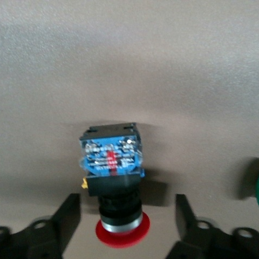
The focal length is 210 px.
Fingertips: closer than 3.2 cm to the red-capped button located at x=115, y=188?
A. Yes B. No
B.

